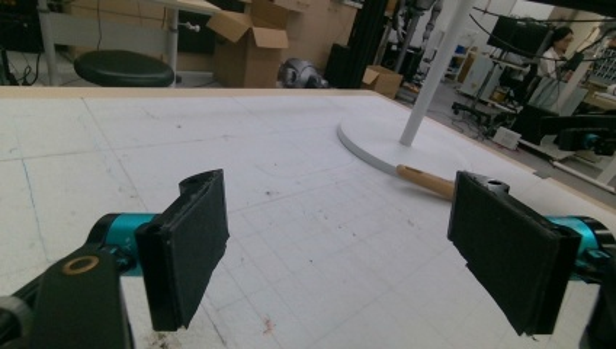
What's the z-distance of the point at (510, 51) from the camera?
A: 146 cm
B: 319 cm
B
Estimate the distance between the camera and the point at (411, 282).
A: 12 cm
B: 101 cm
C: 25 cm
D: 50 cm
C
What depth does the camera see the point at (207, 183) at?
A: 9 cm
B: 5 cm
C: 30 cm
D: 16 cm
A
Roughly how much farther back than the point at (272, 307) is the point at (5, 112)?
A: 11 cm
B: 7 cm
A
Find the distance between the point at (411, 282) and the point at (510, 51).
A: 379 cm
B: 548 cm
A
